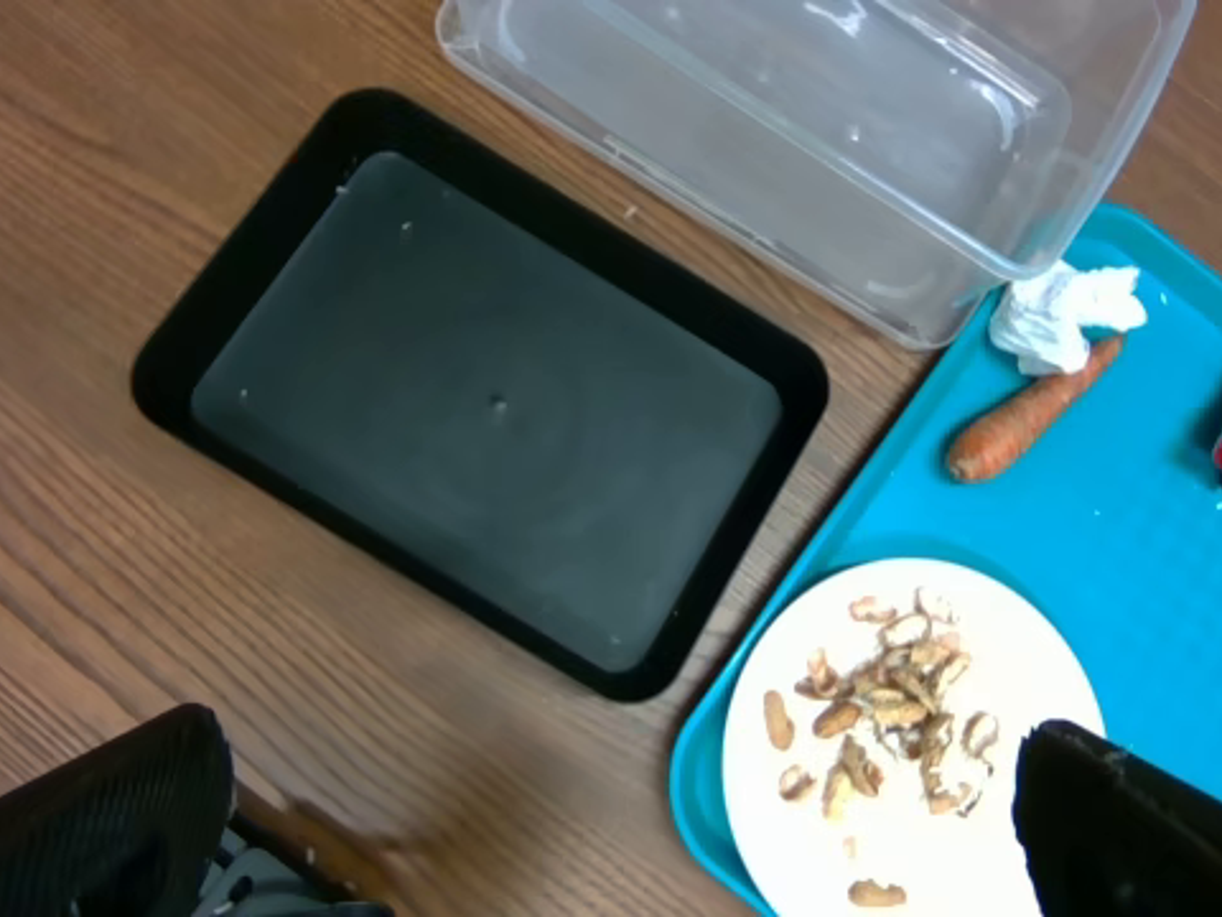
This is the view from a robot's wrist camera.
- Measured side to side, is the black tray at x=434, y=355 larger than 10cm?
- Yes.
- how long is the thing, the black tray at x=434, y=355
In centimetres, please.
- 27.6cm.
